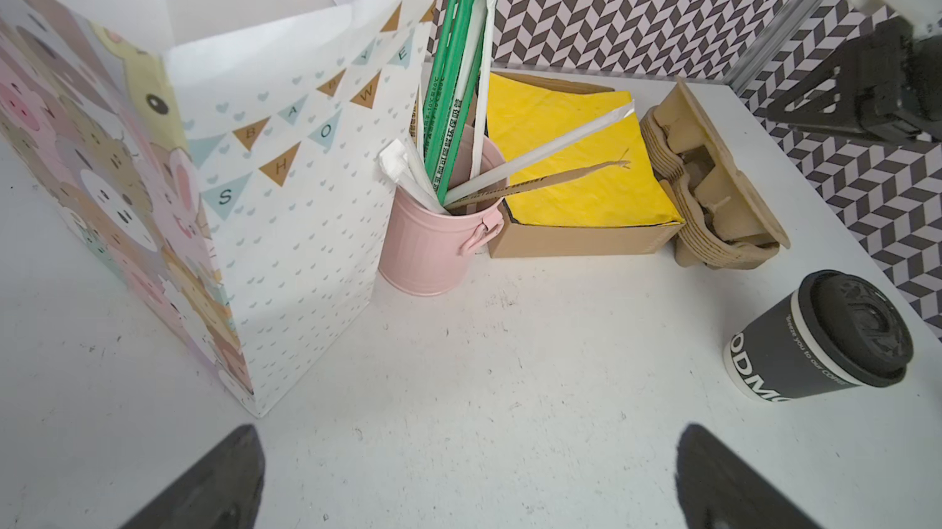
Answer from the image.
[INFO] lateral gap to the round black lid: right 12.5 inches
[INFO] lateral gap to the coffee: right 11.5 inches
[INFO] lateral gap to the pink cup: left 0.8 inches
